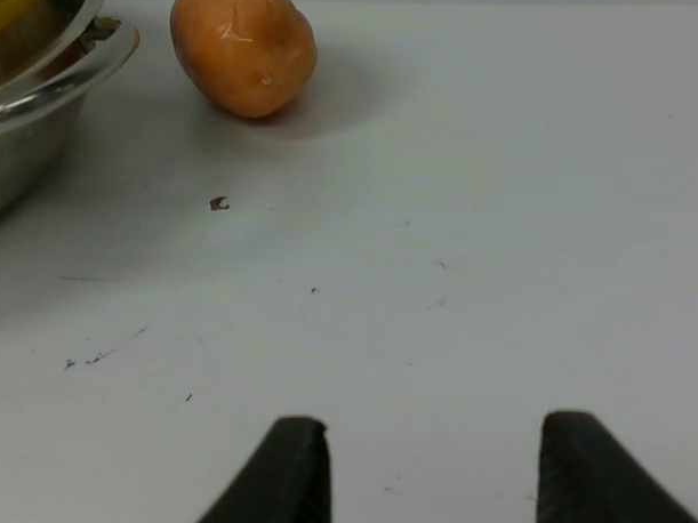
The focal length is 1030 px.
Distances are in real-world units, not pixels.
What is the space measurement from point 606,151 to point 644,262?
3.01 inches

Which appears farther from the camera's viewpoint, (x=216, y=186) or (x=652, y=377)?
(x=216, y=186)

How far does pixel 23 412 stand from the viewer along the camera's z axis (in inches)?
13.68

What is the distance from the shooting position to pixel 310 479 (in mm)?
100

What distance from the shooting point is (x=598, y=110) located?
1.530 ft

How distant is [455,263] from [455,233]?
0.061 ft

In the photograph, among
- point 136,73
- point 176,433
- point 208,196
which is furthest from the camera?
point 136,73

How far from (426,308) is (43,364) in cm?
13.4

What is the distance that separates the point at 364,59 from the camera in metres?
0.524

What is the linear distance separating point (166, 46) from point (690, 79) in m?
0.270

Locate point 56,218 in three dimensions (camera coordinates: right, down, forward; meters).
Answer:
(-0.120, -0.018, 0.434)

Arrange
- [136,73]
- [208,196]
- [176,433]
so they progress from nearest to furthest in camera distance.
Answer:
[176,433]
[208,196]
[136,73]

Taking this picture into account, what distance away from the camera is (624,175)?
42.5 cm

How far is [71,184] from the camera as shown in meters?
0.454

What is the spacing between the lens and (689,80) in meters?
0.481

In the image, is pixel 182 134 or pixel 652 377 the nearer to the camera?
pixel 652 377

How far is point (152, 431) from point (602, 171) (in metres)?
0.212

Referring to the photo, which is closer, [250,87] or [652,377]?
[652,377]

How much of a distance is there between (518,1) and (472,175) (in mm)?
174

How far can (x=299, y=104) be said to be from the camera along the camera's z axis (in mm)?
494

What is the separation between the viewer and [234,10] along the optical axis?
0.446 metres

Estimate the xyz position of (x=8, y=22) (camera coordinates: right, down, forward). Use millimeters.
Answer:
(-128, -90, 395)

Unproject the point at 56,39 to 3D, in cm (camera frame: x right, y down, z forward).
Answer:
(-11.0, -8.4, 39.4)
